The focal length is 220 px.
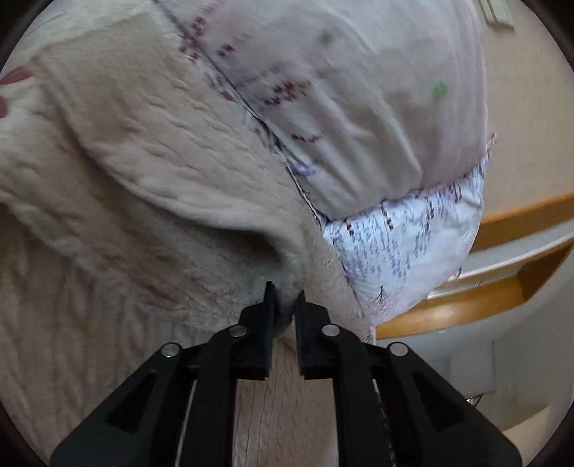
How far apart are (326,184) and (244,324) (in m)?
0.210

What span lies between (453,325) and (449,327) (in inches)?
1.48

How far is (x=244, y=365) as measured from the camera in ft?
0.214

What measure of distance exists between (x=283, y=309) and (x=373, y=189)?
0.227 metres

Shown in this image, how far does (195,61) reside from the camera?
123 millimetres

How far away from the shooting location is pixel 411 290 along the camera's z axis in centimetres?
41.9

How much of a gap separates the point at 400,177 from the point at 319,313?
24.8 cm

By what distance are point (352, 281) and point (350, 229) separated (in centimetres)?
11.5

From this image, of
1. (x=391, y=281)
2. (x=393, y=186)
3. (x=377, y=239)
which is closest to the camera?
(x=393, y=186)

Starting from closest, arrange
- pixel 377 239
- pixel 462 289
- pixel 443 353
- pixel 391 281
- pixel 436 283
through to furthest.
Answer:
pixel 377 239, pixel 391 281, pixel 436 283, pixel 462 289, pixel 443 353

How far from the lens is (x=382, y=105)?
16.3 centimetres

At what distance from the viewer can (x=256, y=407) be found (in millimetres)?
112

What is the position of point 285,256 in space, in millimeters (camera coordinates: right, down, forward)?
(0, 10, 108)

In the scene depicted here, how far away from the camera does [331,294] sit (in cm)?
29.1

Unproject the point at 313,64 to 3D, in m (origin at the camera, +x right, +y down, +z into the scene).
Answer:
(0.021, -0.135, 0.136)

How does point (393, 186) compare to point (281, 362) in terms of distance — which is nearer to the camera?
point (281, 362)

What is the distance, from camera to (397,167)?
0.797ft

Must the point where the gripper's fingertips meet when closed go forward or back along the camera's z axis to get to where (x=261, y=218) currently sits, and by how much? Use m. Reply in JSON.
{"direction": "back", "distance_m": 0.032}

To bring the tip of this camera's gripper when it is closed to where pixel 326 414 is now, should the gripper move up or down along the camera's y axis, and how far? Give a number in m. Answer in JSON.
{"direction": "down", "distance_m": 0.186}

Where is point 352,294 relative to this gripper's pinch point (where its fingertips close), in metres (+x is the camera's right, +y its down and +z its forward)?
(0.123, 0.076, 0.255)

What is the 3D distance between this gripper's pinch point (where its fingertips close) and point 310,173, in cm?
15.9

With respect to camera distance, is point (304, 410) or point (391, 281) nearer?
point (304, 410)

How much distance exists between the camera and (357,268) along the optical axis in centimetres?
35.9

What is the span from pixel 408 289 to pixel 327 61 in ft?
1.448

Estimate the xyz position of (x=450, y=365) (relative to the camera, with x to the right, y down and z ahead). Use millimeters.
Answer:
(2427, 1925, 2137)

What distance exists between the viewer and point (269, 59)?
136 millimetres

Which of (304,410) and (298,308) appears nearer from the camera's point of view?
(298,308)
